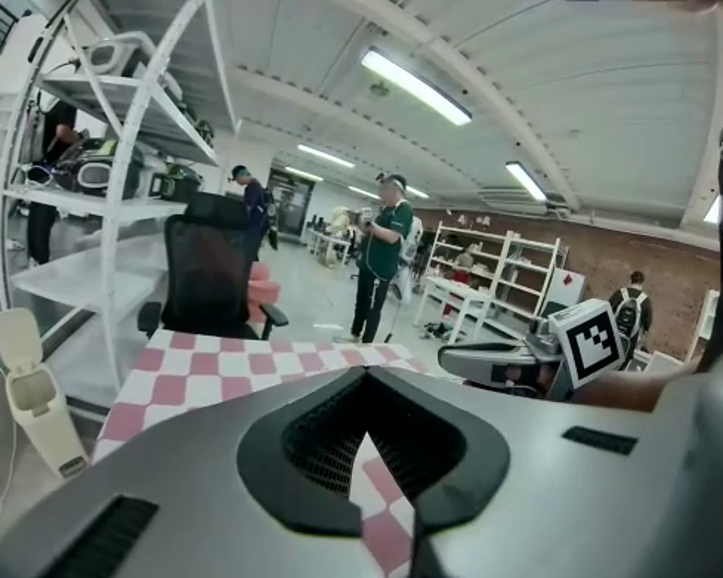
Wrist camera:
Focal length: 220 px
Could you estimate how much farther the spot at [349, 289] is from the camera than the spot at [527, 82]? approximately 3.23 metres
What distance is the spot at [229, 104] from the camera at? approximately 1.24 metres
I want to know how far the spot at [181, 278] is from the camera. approximately 0.96 metres
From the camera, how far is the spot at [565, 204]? approximately 2.88 metres
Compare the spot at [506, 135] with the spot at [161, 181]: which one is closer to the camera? the spot at [161, 181]
